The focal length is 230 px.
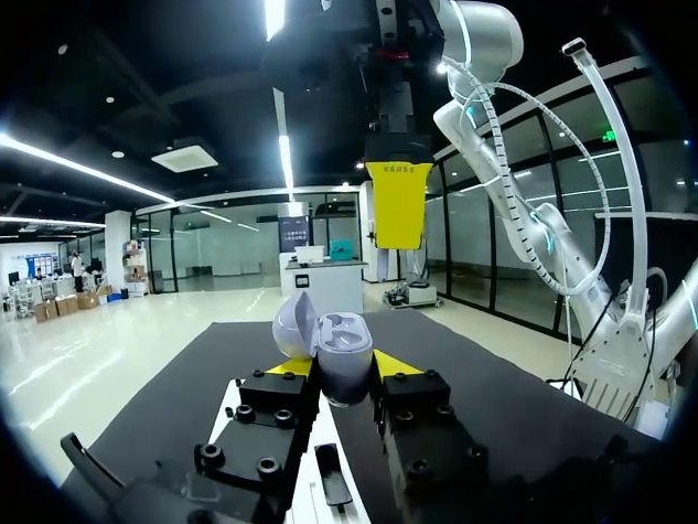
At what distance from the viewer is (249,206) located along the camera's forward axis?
4650 millimetres

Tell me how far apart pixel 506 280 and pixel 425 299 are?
1146 millimetres

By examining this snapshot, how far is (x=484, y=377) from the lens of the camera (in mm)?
303

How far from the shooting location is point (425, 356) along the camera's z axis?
418 millimetres

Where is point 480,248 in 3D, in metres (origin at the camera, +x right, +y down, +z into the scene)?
(1.809, -0.188, 2.846)

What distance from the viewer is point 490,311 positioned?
2598 millimetres

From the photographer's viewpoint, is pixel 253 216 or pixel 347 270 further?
pixel 253 216

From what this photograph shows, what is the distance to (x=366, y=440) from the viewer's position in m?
0.21

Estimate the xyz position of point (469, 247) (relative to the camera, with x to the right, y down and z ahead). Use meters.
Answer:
(1.742, -0.213, 3.055)

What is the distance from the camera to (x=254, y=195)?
15.065 ft

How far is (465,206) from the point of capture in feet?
10.07

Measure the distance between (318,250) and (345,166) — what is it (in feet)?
6.55

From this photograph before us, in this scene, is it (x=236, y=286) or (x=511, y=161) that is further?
(x=236, y=286)

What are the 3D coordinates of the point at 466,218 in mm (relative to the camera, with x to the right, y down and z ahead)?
(1732, -638, 3071)

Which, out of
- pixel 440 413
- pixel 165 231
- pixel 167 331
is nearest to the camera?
pixel 440 413

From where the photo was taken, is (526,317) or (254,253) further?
(254,253)

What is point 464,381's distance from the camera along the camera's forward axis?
308mm

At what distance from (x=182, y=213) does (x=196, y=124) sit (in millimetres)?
3045

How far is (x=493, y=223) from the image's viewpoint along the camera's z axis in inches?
101.42

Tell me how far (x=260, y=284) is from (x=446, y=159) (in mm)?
4212

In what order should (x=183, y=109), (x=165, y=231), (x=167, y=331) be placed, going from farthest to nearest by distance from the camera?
1. (x=165, y=231)
2. (x=167, y=331)
3. (x=183, y=109)

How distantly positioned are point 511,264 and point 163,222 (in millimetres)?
6765

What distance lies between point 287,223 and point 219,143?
2.05 m
